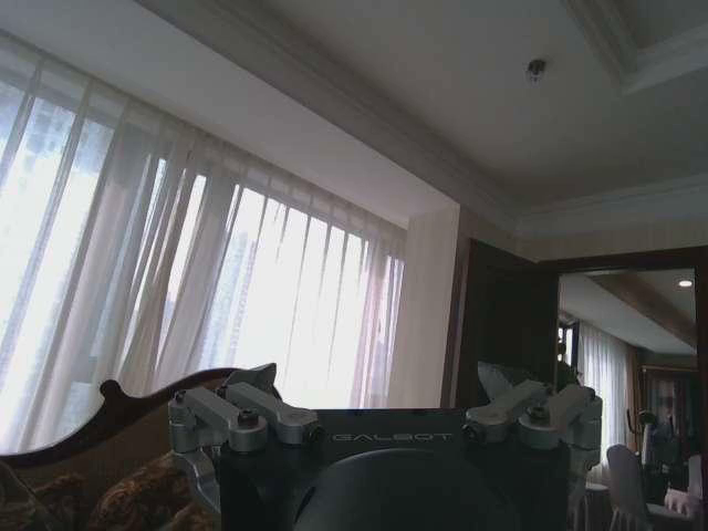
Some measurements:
Find the distance between the spot at (465, 215) and the camera.
roughly 267 cm
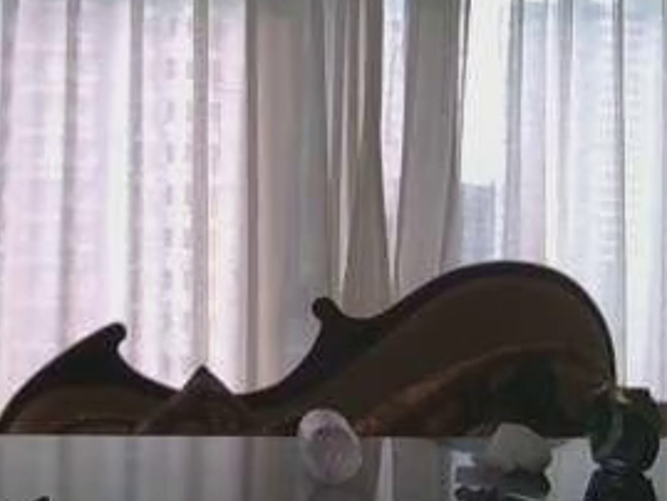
Find the distance between the spot at (564, 157) and the camera.
roughly 338 cm
